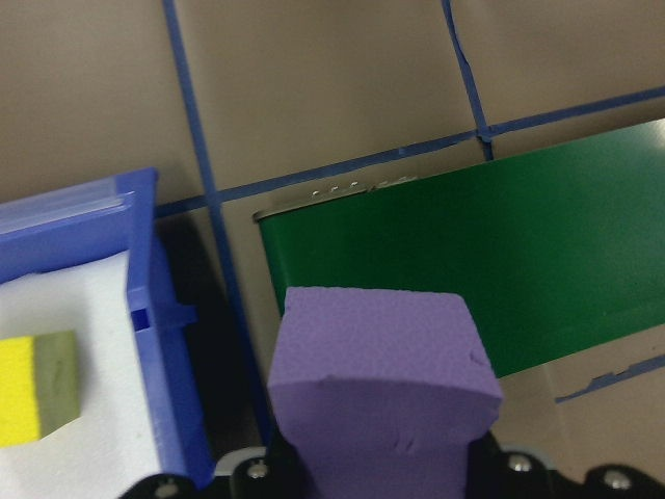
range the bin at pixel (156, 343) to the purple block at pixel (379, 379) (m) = 0.160
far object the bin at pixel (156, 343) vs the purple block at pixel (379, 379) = bin
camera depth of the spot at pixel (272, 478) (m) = 0.107
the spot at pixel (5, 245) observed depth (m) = 0.314
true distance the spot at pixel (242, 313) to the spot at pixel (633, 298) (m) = 0.292
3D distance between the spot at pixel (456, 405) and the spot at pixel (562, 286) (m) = 0.255
